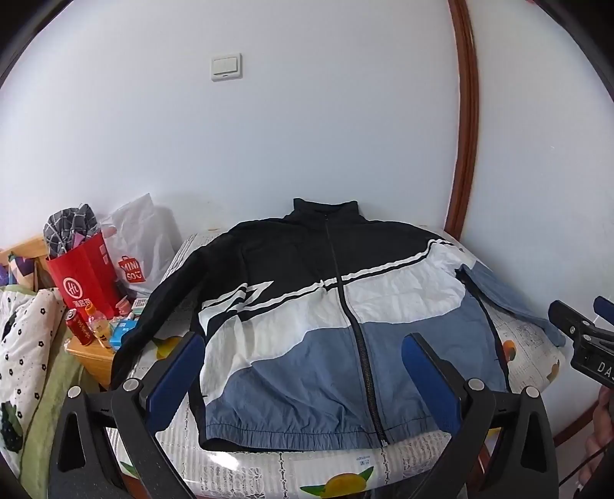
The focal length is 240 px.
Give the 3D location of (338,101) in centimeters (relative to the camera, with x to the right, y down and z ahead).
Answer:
(9.9, -47.4, 55.7)

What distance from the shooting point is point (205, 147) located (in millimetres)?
583

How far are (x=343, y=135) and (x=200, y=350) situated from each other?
685 mm

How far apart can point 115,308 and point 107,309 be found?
0.029 m

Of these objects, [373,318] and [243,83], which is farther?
[243,83]

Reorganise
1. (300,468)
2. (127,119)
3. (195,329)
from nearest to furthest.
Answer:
1. (300,468)
2. (195,329)
3. (127,119)

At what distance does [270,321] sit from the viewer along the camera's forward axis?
382 millimetres

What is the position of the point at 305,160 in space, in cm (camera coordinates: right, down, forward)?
(0.2, -30.9, 64.2)

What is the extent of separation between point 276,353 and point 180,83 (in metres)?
0.746

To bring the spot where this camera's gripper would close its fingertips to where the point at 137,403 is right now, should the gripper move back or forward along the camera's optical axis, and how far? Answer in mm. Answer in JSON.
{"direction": "back", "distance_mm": 77}

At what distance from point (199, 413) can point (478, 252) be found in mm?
905

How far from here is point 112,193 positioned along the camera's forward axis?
0.590 metres

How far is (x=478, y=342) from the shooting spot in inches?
12.35

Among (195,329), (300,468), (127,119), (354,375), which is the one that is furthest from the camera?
(127,119)

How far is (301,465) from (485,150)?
0.937 metres

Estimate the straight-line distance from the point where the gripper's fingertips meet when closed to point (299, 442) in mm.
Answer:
189

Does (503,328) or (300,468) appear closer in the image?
(300,468)

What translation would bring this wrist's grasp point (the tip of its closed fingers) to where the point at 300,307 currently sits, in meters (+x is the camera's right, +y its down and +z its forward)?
(-0.007, 0.034, 0.263)

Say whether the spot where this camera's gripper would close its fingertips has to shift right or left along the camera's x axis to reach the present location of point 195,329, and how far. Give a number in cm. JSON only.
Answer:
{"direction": "left", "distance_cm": 17.5}

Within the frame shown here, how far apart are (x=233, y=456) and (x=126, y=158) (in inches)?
32.62

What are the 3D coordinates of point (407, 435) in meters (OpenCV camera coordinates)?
(0.127, 0.208, 0.215)

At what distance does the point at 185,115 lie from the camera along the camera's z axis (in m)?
0.520

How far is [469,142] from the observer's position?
59.0 centimetres

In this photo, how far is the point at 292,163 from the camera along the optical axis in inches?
25.34

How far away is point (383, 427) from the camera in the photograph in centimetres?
22.7

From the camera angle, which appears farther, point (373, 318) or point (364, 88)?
point (364, 88)

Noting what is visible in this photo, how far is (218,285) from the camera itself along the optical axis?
1.465ft
